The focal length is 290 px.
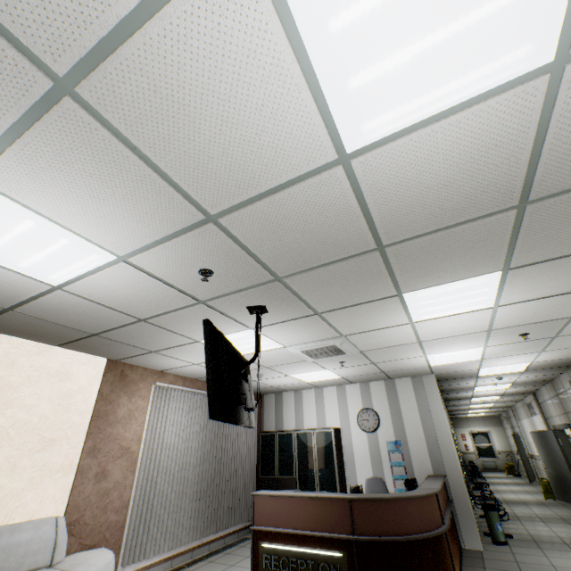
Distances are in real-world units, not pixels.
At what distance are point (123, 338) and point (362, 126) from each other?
13.8 feet

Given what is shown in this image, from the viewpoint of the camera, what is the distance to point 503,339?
15.7ft

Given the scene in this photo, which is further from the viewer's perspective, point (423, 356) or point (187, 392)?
point (187, 392)

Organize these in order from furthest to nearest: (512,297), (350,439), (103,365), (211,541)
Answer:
1. (350,439)
2. (211,541)
3. (103,365)
4. (512,297)

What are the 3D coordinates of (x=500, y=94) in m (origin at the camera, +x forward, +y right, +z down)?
(1.39, 1.05, -0.93)

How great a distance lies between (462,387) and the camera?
9.02 meters

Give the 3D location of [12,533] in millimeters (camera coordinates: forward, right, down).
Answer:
(3416, -3261, 2962)

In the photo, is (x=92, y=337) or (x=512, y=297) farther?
(x=92, y=337)

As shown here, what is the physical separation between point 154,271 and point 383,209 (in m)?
2.06

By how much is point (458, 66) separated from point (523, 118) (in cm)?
53

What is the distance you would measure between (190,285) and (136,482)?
14.2 feet

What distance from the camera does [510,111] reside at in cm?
146

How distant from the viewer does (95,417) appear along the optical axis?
4.67m

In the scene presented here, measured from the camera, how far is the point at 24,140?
1519 millimetres

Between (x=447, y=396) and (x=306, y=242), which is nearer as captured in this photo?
(x=306, y=242)

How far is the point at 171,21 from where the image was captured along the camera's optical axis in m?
1.12

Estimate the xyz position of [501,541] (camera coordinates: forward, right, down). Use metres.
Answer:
(5.69, 4.31, 5.10)

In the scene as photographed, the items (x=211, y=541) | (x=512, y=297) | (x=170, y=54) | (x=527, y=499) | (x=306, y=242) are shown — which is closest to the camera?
(x=170, y=54)

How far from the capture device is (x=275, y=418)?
8547 mm

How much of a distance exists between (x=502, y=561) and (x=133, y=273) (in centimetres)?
744

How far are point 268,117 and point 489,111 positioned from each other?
1123 mm

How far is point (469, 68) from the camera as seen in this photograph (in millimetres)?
1284

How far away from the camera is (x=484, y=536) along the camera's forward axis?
621 centimetres
